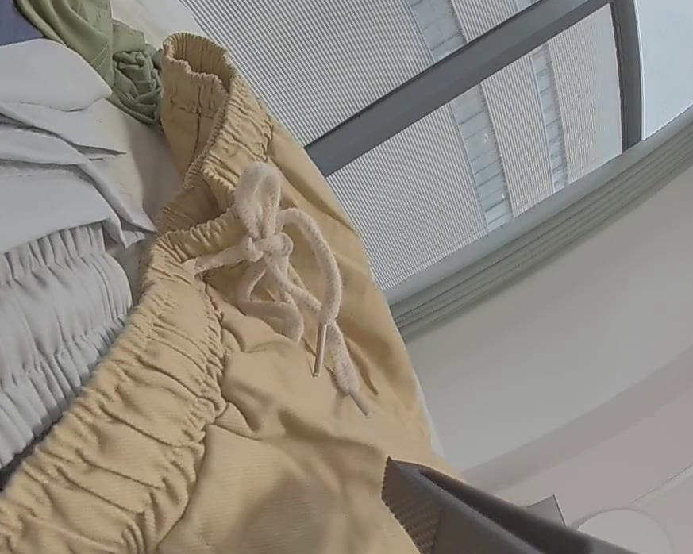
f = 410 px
Okay, pixel (494, 327) versus pixel (434, 194): which one's closer to the camera? pixel (434, 194)
Okay, pixel (552, 144) versus pixel (82, 250): which one's closer to the camera? pixel (82, 250)
Okay, pixel (36, 15) versus pixel (231, 37): which one's closer to the camera? pixel (36, 15)
